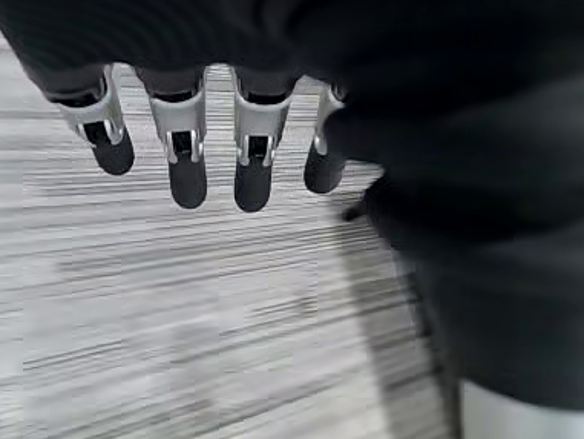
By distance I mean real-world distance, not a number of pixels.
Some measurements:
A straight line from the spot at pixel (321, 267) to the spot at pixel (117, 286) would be 0.366 m long.
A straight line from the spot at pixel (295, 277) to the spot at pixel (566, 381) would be 0.731 m long.
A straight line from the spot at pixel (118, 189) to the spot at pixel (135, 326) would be 0.191 m long.
